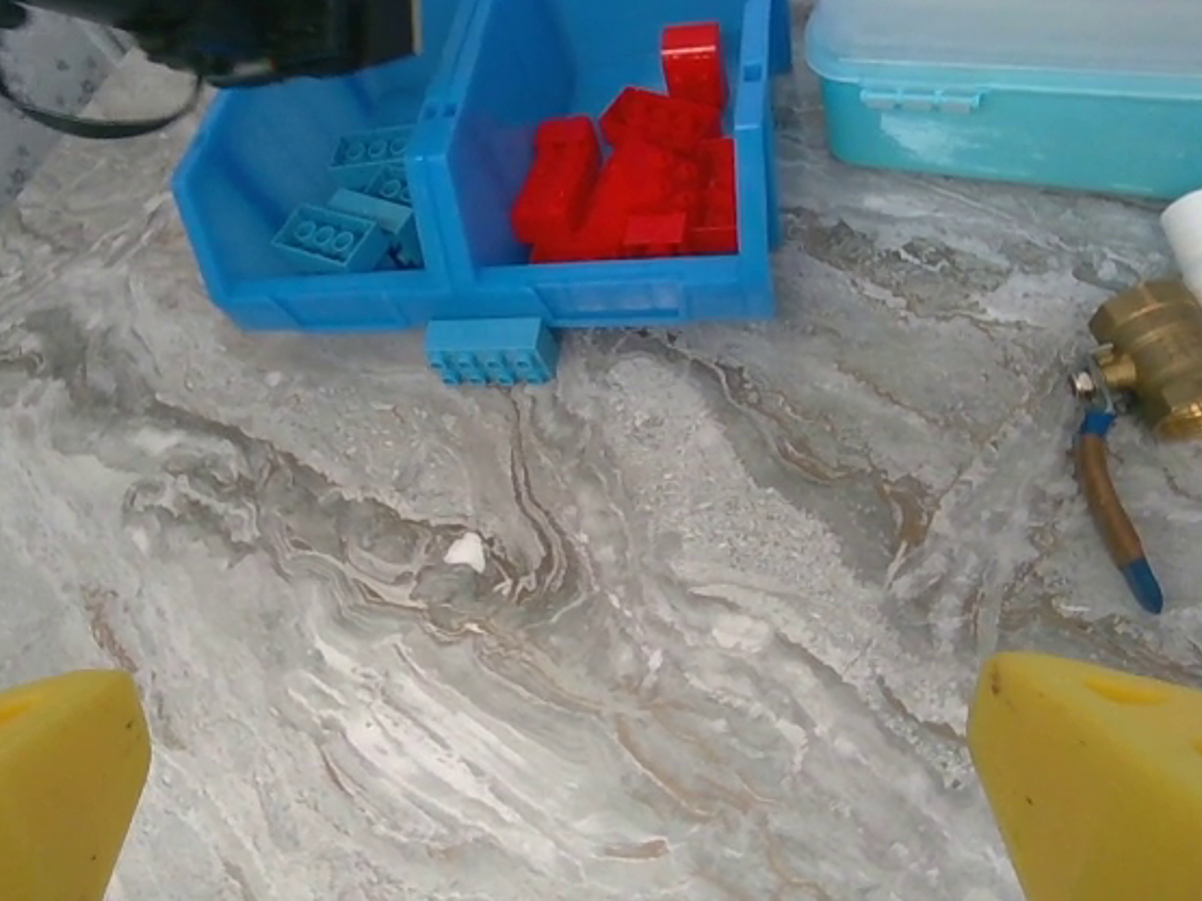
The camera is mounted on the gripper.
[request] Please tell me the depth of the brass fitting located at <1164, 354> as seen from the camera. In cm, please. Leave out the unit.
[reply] 32.3
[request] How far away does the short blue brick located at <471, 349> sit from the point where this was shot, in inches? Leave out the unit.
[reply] 16.9
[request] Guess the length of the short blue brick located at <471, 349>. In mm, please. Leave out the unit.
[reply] 67
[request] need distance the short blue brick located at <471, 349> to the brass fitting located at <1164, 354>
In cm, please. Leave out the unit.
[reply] 29.7
